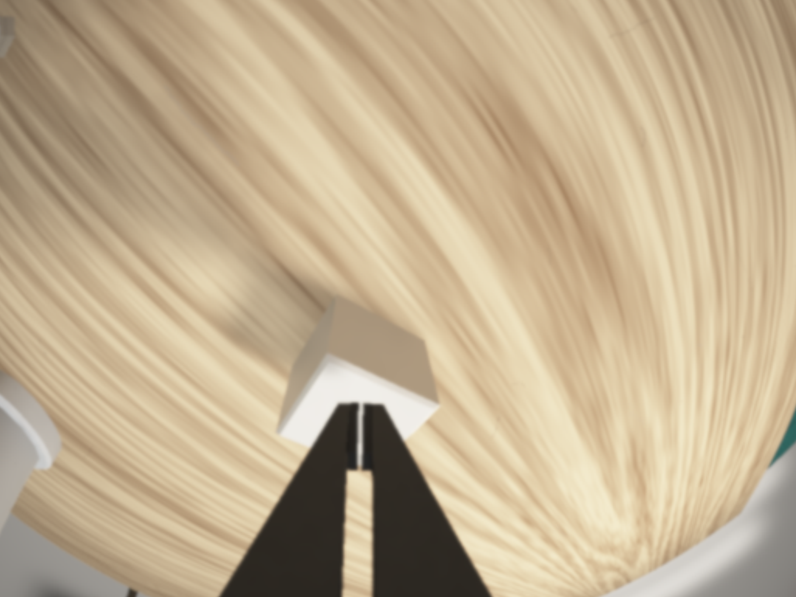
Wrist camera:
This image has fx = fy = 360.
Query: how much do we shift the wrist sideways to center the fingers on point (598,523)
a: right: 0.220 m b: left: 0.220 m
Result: a
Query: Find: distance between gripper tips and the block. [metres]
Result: 0.013 m
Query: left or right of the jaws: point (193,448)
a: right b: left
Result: b
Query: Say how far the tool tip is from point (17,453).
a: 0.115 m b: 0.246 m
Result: b
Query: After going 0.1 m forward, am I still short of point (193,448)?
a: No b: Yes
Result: a
